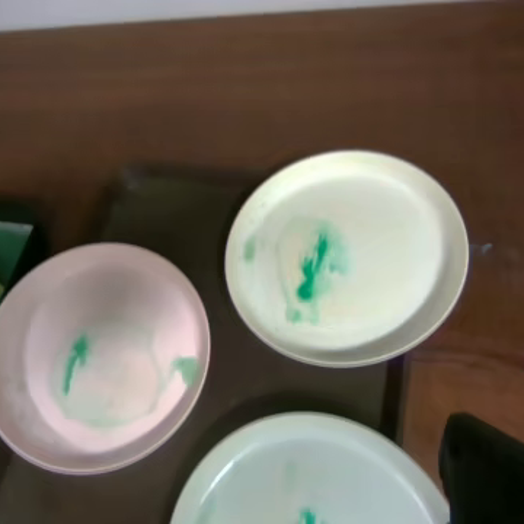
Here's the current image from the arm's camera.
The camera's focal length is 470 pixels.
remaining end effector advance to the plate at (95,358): 25.6 cm.
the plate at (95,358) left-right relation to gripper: Left.
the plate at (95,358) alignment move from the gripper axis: 10.1 cm to the left, 17.0 cm down.
